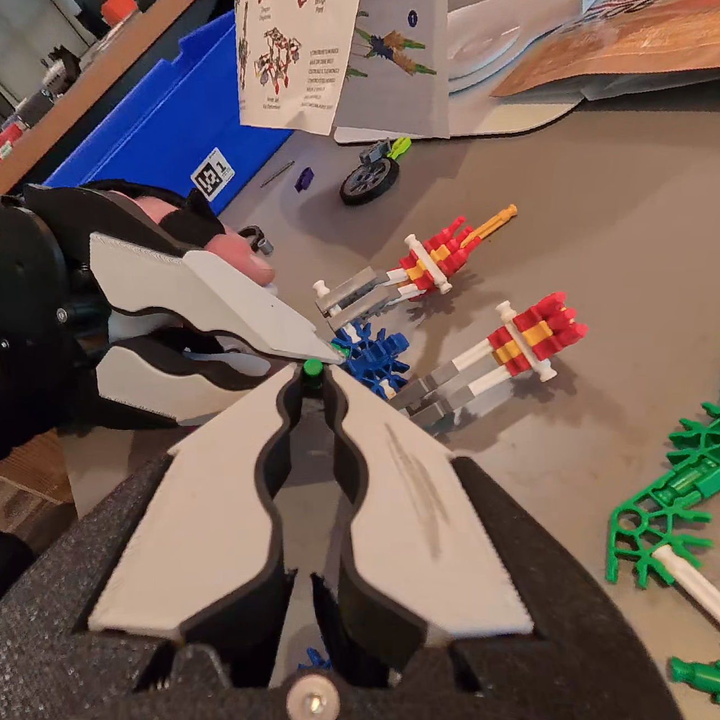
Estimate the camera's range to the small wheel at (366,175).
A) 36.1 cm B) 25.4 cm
A
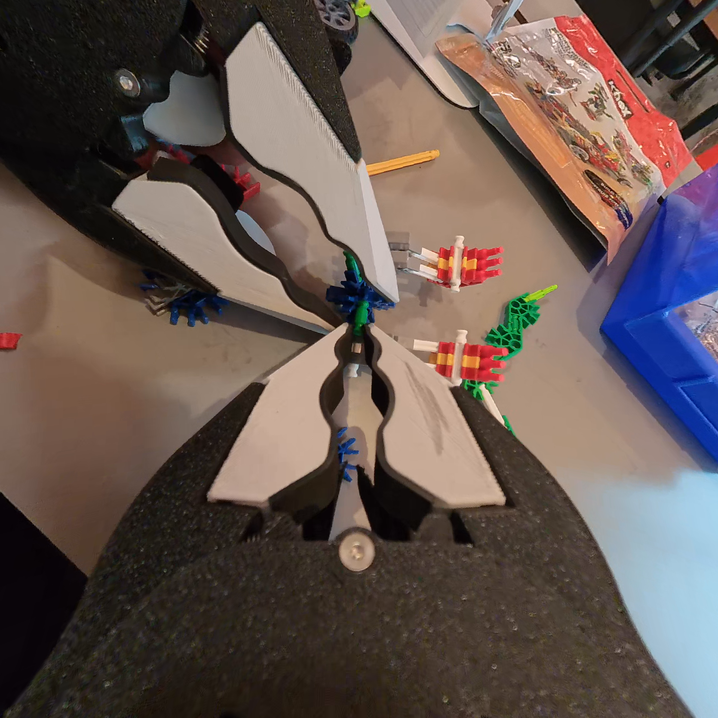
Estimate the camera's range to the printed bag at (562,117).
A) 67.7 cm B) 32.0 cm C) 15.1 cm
B
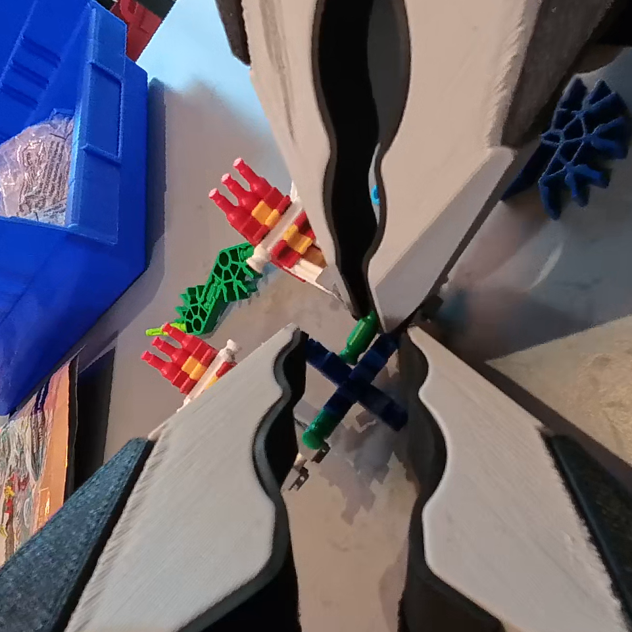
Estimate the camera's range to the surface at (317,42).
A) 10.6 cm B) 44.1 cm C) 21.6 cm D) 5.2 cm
A
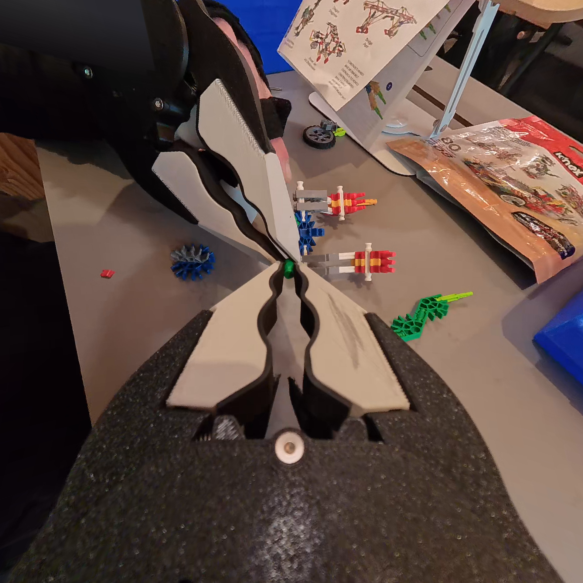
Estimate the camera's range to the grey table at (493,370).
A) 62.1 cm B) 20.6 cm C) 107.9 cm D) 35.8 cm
B
